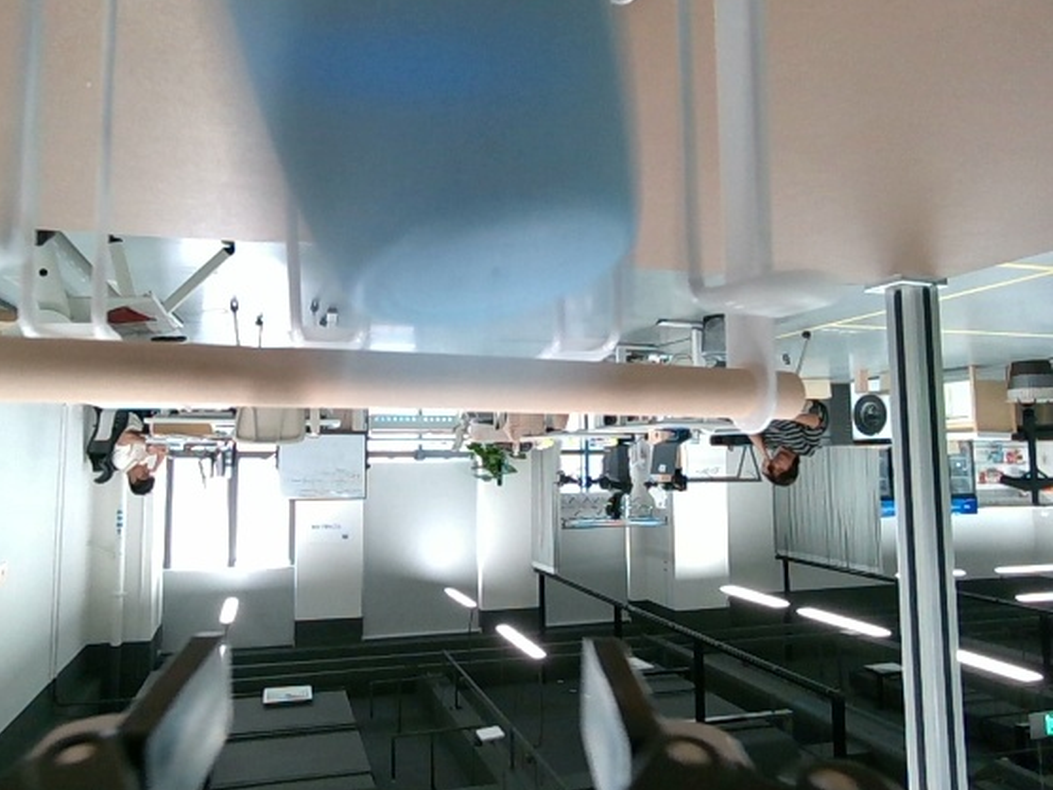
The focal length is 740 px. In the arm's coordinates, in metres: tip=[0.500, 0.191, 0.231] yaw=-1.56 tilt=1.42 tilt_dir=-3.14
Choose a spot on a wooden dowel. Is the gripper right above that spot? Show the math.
Wooden dowel: at (297, 371)
Spot straight below the gripper: (407, 390)
Gap right in the picture ≈ -0.023 m
Gap up in the picture ≈ 0.012 m
Picture right, in the arm's axes = (cos(yaw), sin(yaw)) = (cos(-1.56), sin(-1.56)) = (0.011, -1.000)
Picture up, in the arm's axes = (-sin(yaw), cos(yaw)) = (1.000, 0.011)
Move = gap right × picture right + gap up × picture up = -0.023 × (0.011, -1.000) + 0.012 × (1.000, 0.011) = (0.012, 0.023) m
Goal = tip + move = (0.500, 0.191) + (0.012, 0.023) = (0.512, 0.214) m
Distance to move = √(0.012² + 0.023²) = 0.026 m
Lined up (within 0.02 m)? 0.026 ≥ 0.02, so no
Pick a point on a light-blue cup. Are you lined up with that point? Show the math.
Light-blue cup: at (430, 114)
Spot straight below the gripper: (407, 390)
Gap right in the picture ≈ 0.008 m
Gap up in the picture ≈ 0.059 m
Picture right, in the arm's axes = (cos(yaw), sin(yaw)) = (cos(-1.56), sin(-1.56)) = (0.011, -1.000)
Picture up, in the arm's axes = (-sin(yaw), cos(yaw)) = (1.000, 0.011)
Move = gap right × picture right + gap up × picture up = 0.008 × (0.011, -1.000) + 0.059 × (1.000, 0.011) = (0.059, -0.007) m
Goal = tip + move = (0.500, 0.191) + (0.059, -0.007) = (0.559, 0.184) m
Distance to move = √(0.059² + (-0.007)²) = 0.059 m
Lined up (within 0.02 m)? 0.059 ≥ 0.02, so no
